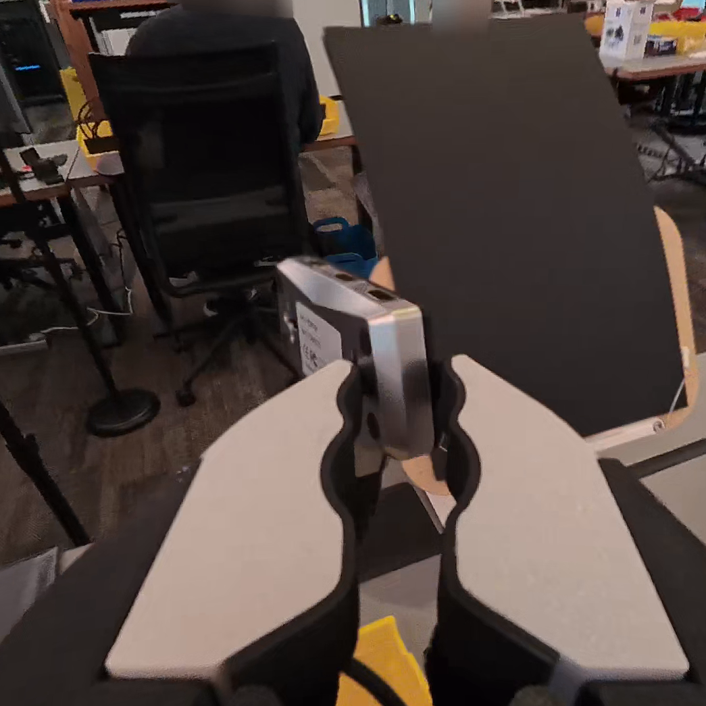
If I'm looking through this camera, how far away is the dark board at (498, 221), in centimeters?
Maybe 52.5 cm.

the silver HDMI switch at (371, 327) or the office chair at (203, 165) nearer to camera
Closer: the silver HDMI switch

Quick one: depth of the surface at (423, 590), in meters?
0.543 m from the camera.

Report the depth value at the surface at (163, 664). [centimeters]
About 6.2 cm.

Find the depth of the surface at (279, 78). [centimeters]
Depth: 151.9 cm.

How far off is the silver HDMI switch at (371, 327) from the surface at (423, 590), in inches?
Straight line: 19.5 in.

